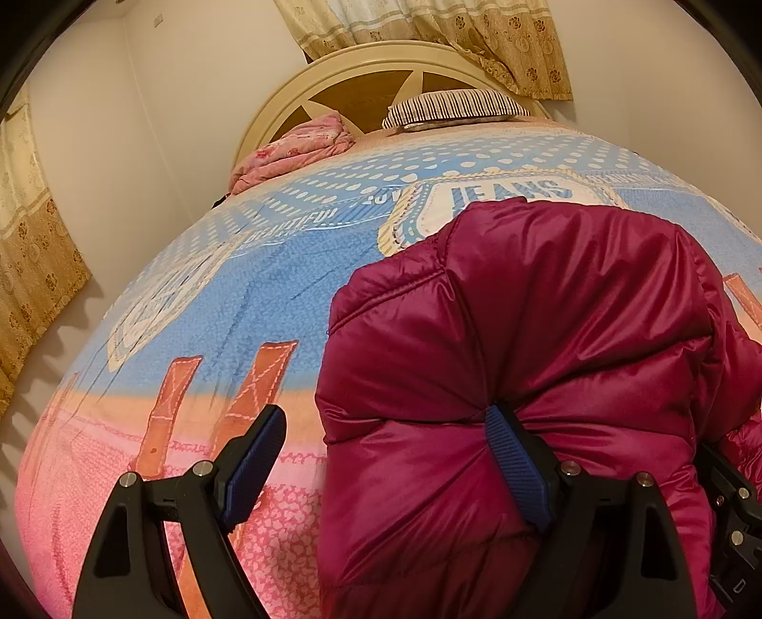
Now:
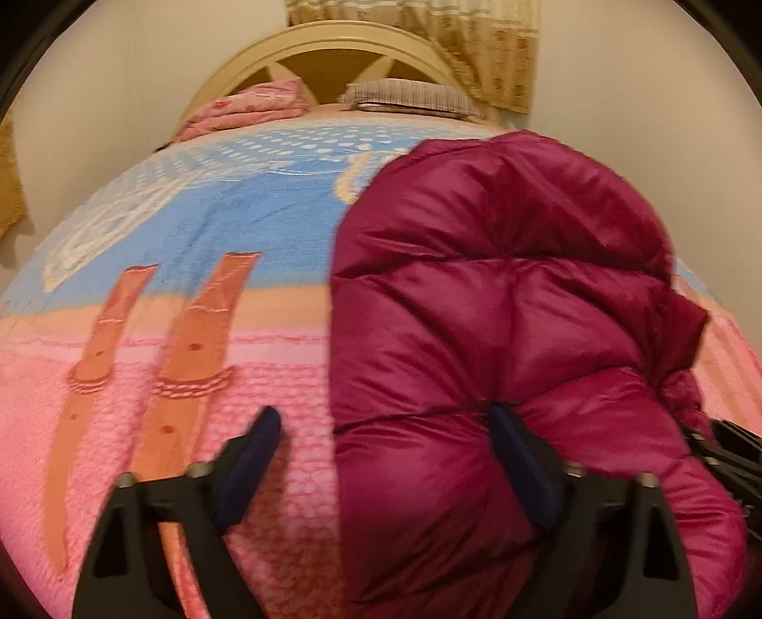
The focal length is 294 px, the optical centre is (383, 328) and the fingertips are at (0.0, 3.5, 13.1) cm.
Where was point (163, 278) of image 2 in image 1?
[205, 374]
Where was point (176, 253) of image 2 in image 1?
[217, 342]
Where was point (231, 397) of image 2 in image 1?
[264, 520]
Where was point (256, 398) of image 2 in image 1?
[285, 522]
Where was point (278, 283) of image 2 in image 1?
[310, 385]
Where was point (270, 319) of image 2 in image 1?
[302, 433]
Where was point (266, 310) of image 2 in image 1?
[299, 421]
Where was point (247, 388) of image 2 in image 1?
[278, 512]
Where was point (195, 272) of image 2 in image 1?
[234, 367]
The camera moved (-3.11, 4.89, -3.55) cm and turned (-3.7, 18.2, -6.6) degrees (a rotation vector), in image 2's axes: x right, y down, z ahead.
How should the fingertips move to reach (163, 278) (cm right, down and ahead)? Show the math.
In image 1: (205, 374)
Lens distortion: too large to triangulate
Depth ≈ 20.0 cm
Right of the camera ≈ -19.1 cm
Down from the camera ≈ -4.3 cm
Offset = (right, down, depth) - fingertips = (-19.1, -4.3, 20.0) - (0.0, 3.5, 13.1) = (-19.1, -7.8, 6.9) cm
Between the fingers? no
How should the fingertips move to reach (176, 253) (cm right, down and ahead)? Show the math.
In image 1: (217, 342)
Lens distortion: too large to triangulate
Depth ≈ 22.4 cm
Right of the camera ≈ -19.8 cm
Down from the camera ≈ -7.2 cm
Offset = (right, down, depth) - fingertips = (-19.8, -7.2, 22.4) - (0.0, 3.5, 13.1) = (-19.8, -10.7, 9.3) cm
Between the fingers? no
